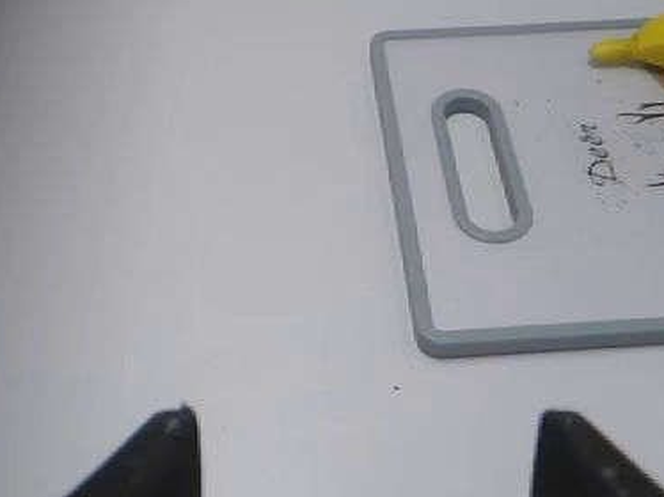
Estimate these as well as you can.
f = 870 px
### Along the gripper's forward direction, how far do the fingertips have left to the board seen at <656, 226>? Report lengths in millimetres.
approximately 312 millimetres

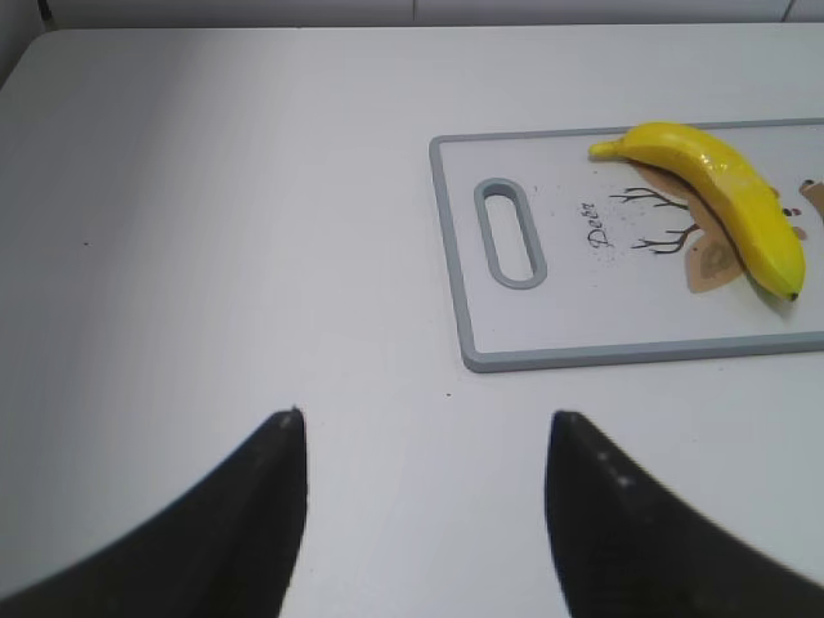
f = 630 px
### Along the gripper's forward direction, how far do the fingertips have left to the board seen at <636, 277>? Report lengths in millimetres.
approximately 312 millimetres

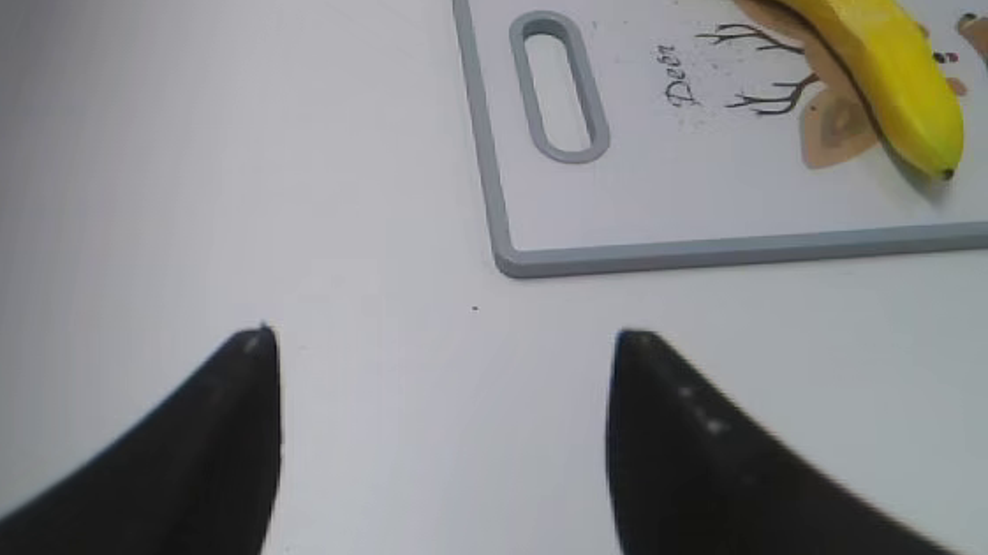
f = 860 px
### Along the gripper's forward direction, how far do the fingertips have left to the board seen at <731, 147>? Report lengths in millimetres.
approximately 311 millimetres

